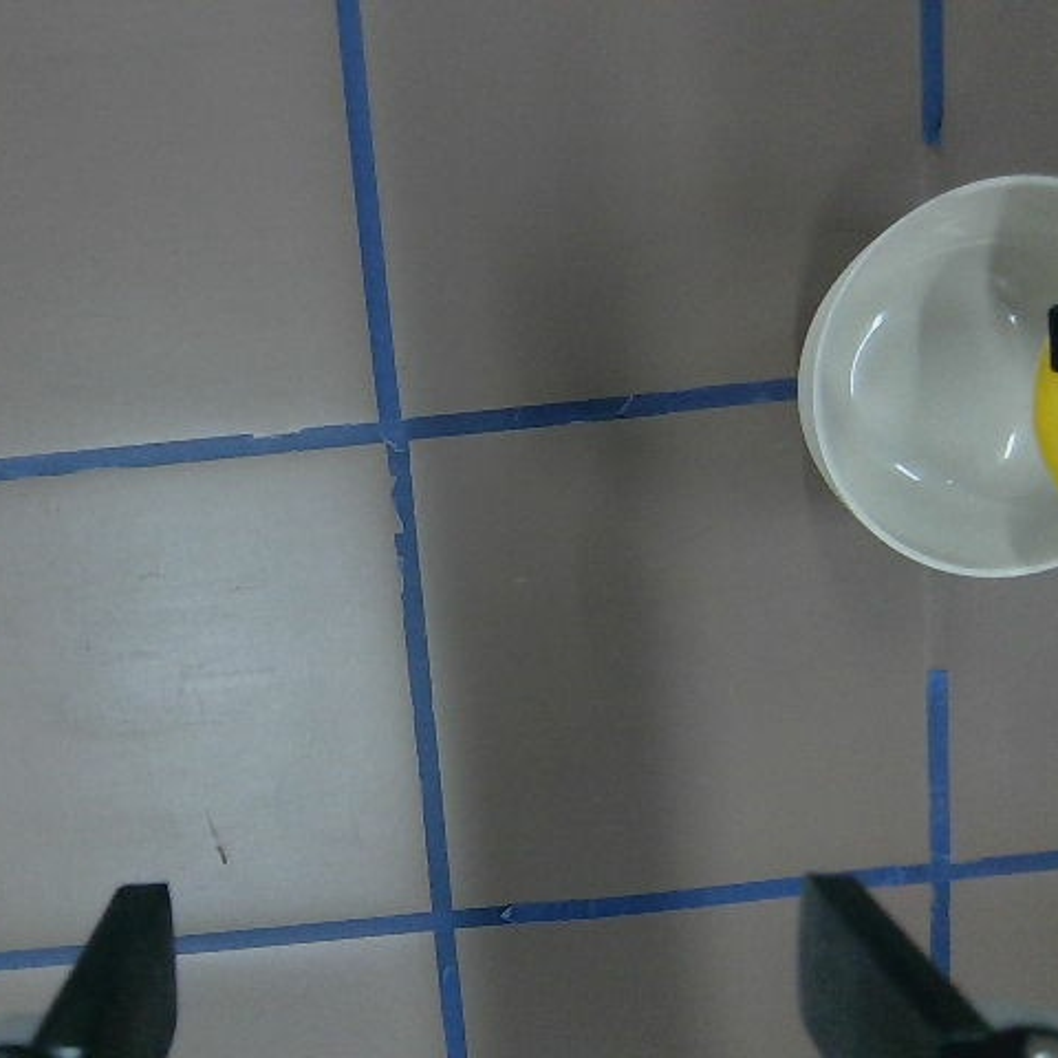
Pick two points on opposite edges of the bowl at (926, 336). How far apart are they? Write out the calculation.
True span ≈ 14.3 cm
Opposite edges: (948, 192), (948, 571)
Span in pixels = 571 - 192 = 379 px
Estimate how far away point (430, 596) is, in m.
0.47
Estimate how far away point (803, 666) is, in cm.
47.6
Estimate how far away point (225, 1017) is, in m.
0.51
